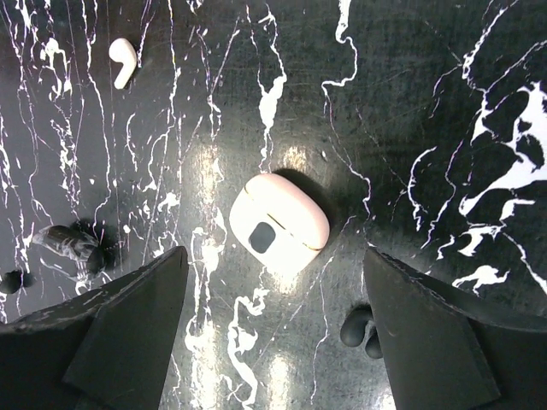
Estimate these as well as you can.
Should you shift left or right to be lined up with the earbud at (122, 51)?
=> From what I can see, left.
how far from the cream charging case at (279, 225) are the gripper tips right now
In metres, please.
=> Distance is 0.023 m.
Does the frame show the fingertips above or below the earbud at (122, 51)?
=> The fingertips appear below the earbud at (122, 51) in the frame.
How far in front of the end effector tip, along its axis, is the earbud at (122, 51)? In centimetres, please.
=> 13.1 cm forward.
